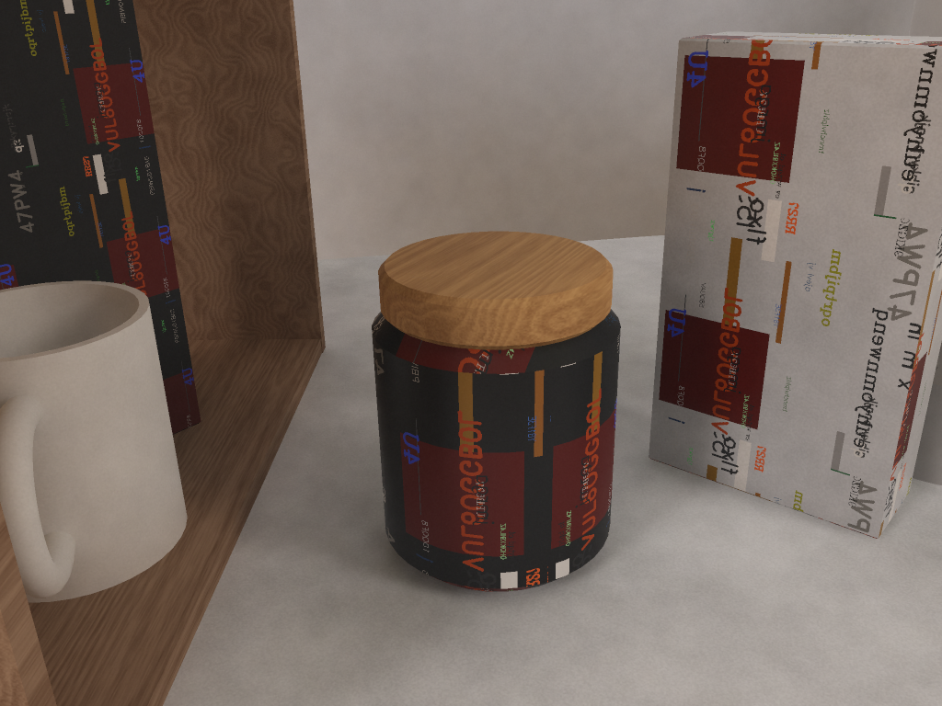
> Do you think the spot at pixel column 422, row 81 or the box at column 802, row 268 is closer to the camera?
box at column 802, row 268
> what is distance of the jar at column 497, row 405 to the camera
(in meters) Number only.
0.243
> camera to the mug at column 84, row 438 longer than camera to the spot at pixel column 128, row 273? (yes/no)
no
